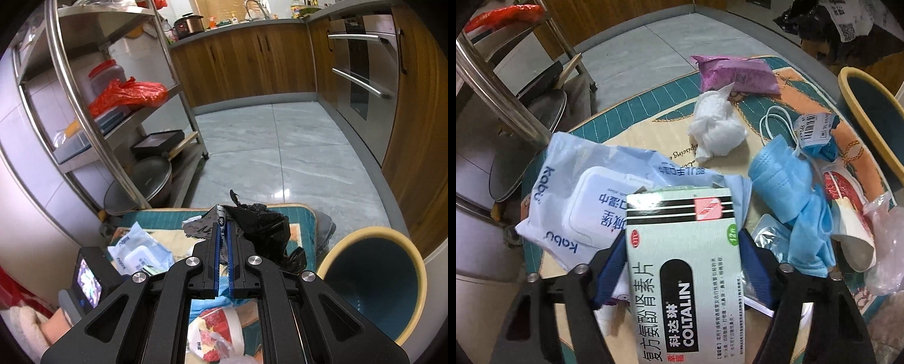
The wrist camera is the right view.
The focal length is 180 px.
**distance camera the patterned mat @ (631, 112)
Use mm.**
222 mm

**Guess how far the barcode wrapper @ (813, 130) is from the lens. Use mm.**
124 mm

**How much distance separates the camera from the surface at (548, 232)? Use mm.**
101 mm

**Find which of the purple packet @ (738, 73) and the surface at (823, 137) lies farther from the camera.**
The purple packet @ (738, 73)

